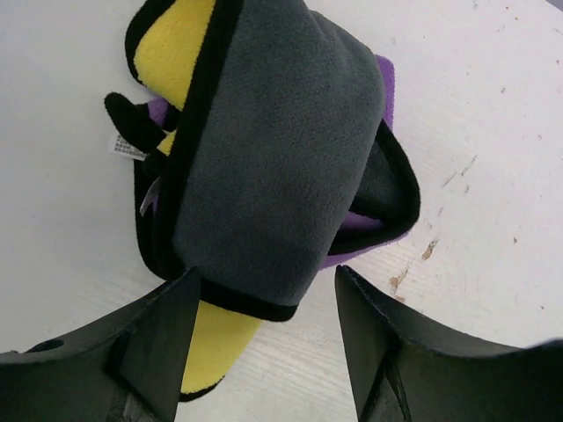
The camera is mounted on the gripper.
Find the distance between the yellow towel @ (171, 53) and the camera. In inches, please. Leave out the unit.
6.7
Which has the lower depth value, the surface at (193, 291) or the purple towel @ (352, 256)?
surface at (193, 291)
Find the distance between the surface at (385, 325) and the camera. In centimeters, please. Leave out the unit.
8.4
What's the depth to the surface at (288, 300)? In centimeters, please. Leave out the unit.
17.2
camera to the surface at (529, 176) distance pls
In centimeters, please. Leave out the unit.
25.0
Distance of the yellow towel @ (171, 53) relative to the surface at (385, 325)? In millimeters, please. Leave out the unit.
162
